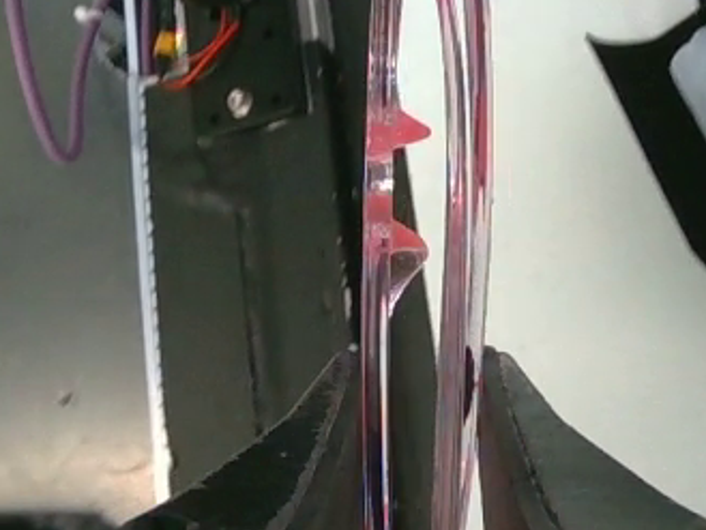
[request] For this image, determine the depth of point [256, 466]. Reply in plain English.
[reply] Along the camera's viewing axis, point [256, 466] is 9.3 cm out.
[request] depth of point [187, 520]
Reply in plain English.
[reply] The scene depth at point [187, 520] is 7.7 cm.
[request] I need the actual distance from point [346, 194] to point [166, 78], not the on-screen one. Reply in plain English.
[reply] The distance from point [346, 194] to point [166, 78] is 14.1 cm.
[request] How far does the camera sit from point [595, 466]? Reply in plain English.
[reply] The distance between the lens and point [595, 466] is 8.9 cm.
